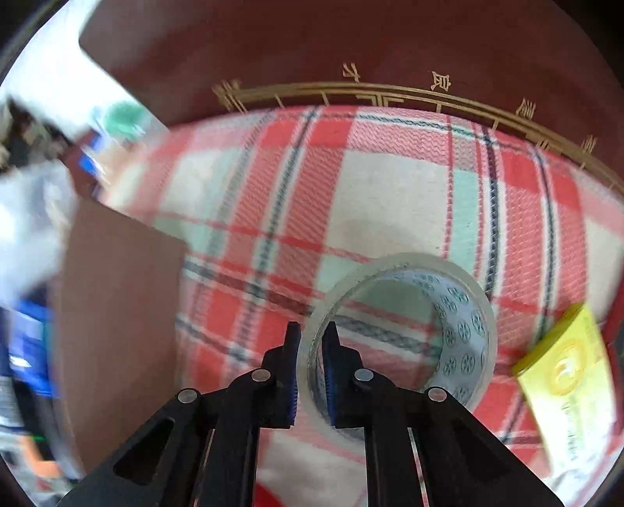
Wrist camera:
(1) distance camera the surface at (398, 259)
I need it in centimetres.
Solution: 9.5
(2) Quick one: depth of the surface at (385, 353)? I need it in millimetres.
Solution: 128
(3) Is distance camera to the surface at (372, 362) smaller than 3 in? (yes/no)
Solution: no
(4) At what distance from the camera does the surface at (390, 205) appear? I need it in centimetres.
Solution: 14.7
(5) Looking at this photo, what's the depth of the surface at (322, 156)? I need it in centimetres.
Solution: 17.3
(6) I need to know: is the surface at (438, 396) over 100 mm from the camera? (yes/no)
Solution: no
